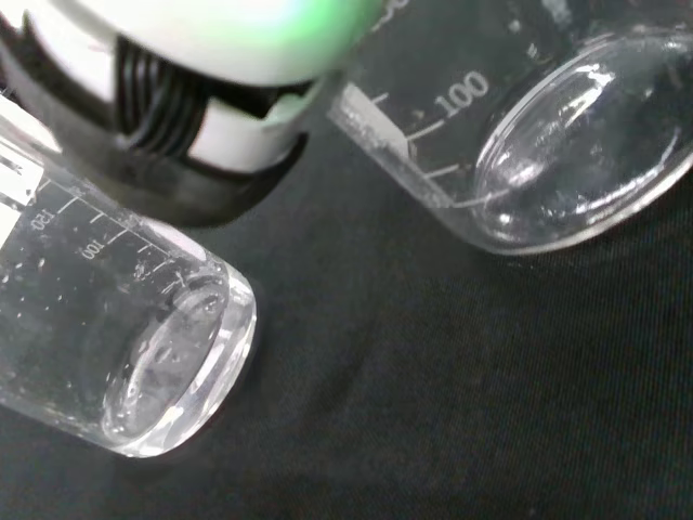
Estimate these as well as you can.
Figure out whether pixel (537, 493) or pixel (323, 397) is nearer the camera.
pixel (537, 493)
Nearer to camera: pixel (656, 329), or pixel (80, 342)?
pixel (656, 329)
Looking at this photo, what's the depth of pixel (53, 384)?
around 16.4 cm
